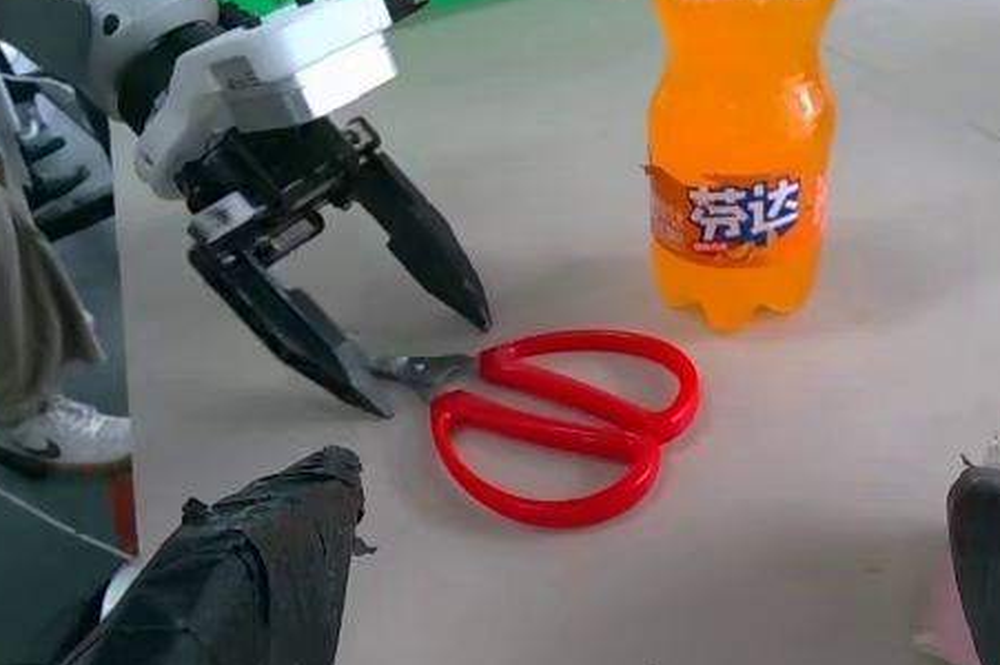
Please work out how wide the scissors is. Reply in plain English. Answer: About 8.3 centimetres across.
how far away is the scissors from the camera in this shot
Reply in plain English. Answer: I'd estimate 27.7 centimetres.
